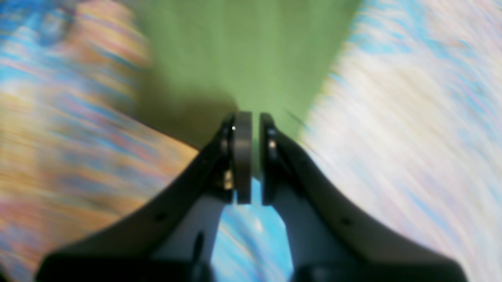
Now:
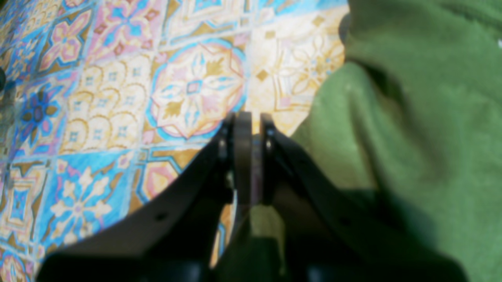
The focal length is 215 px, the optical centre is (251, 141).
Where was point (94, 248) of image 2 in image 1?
on the gripper
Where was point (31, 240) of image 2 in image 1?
out of view
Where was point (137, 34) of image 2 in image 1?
out of view
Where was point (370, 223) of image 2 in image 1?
on the gripper
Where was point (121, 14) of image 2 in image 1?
out of view
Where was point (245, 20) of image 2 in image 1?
out of view
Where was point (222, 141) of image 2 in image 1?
on the gripper
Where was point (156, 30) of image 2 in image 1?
out of view
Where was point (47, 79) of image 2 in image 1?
out of view
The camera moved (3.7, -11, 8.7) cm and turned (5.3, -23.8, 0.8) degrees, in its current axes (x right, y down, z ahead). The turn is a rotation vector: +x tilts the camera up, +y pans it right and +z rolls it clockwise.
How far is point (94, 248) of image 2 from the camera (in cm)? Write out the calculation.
Match in image 1: it moves with the camera, so can't triangulate
Depth ≈ 4.5 cm
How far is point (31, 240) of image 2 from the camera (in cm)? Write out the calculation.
Match in image 1: out of view, so can't triangulate
Depth ≈ 17.9 cm
